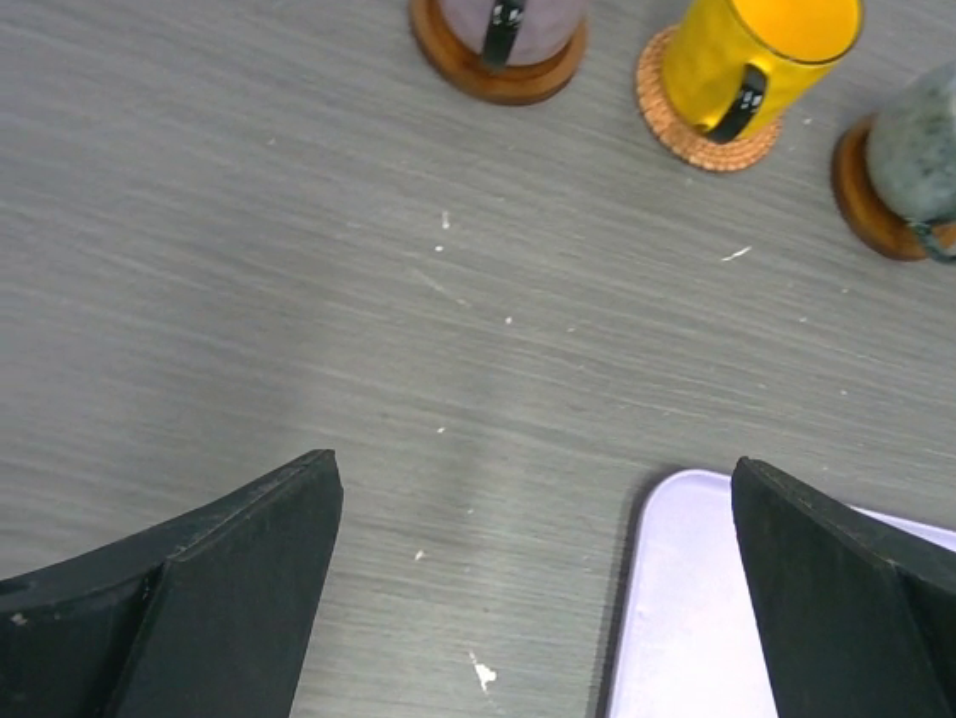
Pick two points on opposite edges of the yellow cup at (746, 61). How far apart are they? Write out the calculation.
Real span ~ 10.3 cm
Edge pixels: (664, 61), (836, 61)
Span in the image = 836 - 664 = 172 px
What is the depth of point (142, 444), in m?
0.314
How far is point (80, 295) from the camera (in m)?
0.318
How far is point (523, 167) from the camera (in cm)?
39.5
